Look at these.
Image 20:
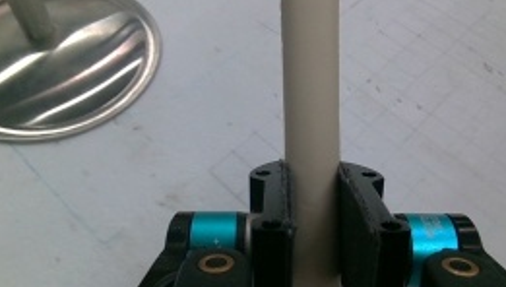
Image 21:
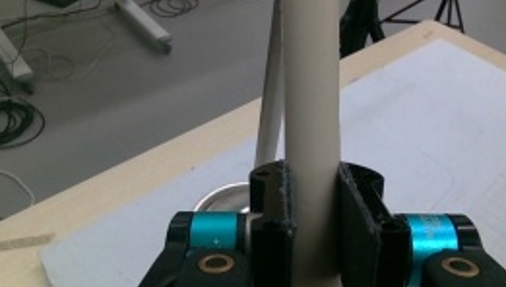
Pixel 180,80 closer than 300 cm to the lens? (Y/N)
Y.

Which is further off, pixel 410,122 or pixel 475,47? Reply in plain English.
Pixel 475,47 is the farther one.

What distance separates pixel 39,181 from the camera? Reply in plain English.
Roughly 133.1 cm.

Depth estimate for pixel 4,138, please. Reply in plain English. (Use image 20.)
25.4 cm, roughly.

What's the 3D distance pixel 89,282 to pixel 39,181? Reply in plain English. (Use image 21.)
I get 106.2 cm.

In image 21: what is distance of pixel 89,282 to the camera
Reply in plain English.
I'd say 39.8 cm.

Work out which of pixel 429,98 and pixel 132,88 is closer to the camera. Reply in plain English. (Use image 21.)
That would be pixel 429,98.

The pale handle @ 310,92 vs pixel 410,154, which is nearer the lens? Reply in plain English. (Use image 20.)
The pale handle @ 310,92, I think.

